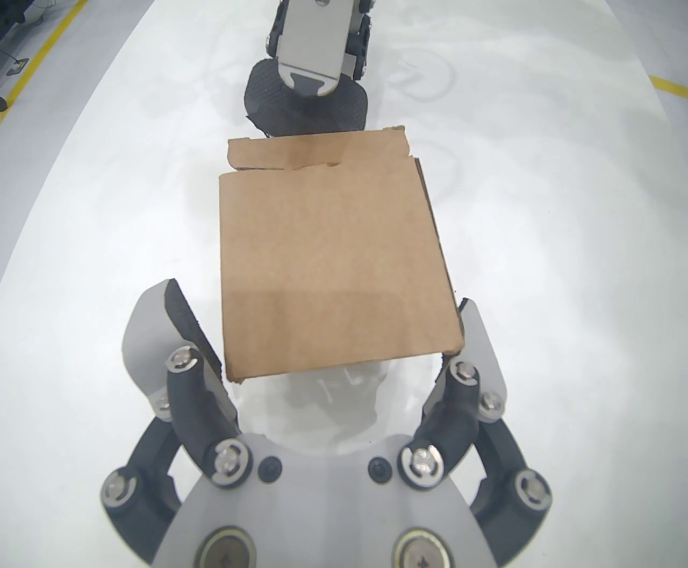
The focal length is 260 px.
true width of the carton at (334, 260): 3 inches
